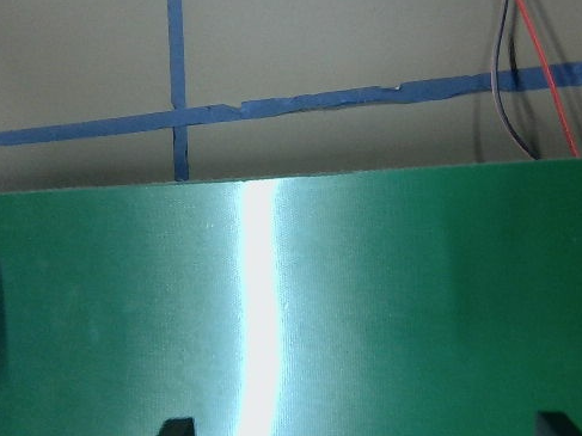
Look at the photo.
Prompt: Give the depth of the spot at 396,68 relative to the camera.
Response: 26.6 cm

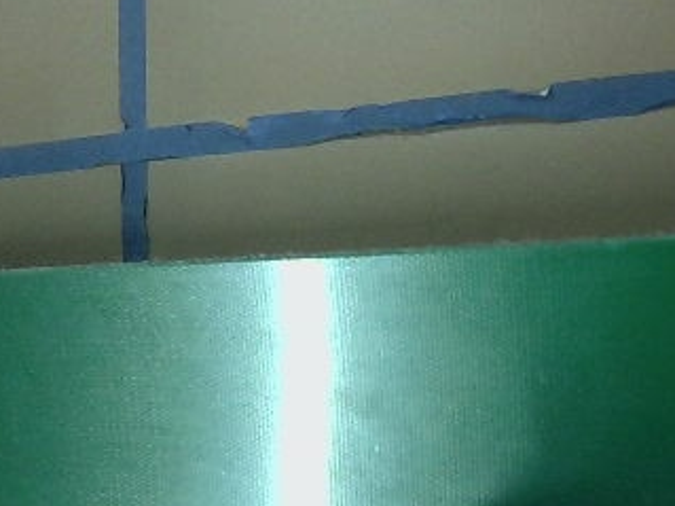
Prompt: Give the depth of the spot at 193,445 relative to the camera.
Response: 21.0 cm

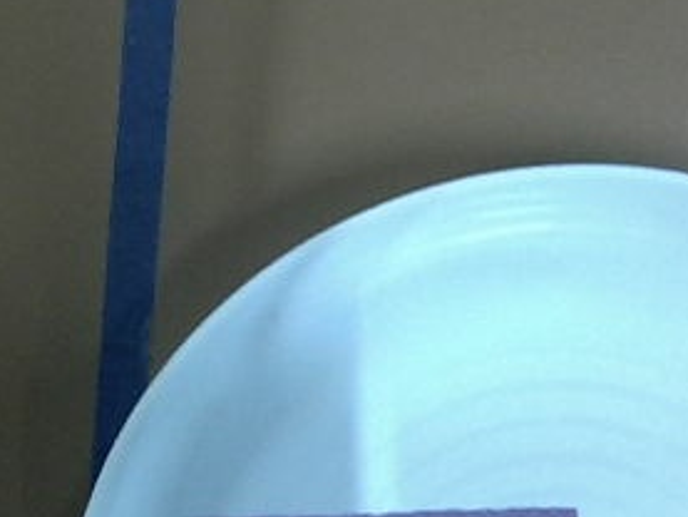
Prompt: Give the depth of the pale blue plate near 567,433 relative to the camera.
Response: 22.8 cm

